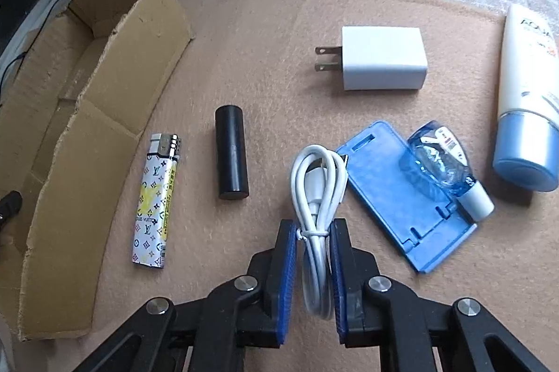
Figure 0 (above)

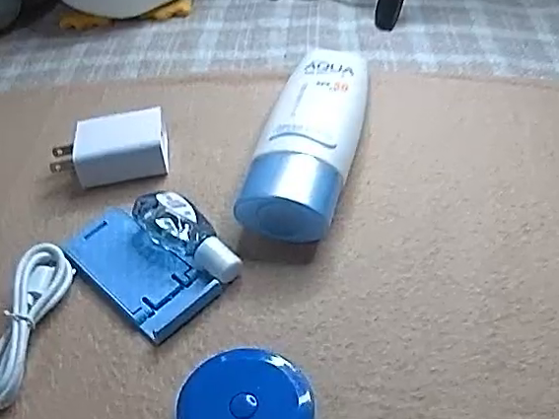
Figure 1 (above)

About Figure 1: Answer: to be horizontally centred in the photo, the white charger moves right.
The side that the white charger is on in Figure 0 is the right.
